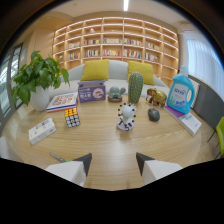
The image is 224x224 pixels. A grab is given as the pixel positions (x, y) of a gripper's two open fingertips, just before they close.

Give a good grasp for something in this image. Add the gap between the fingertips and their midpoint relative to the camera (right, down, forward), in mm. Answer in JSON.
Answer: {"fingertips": [[146, 114], [160, 117]], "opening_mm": 77, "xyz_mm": [199, 16, 387]}

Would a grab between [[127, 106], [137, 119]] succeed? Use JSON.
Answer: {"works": true}

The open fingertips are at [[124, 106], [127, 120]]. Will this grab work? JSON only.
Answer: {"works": true}

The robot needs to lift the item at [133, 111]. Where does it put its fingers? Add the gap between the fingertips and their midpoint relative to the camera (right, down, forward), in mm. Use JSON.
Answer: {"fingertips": [[120, 112], [137, 111]], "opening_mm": 63, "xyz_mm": [58, -1, 294]}

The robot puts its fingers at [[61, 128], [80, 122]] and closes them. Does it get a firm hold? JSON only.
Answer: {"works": false, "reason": "misses"}

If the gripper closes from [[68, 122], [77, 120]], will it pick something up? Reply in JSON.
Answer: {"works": false, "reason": "too_narrow"}

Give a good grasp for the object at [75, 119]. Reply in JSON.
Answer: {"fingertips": [[63, 120], [80, 115]]}

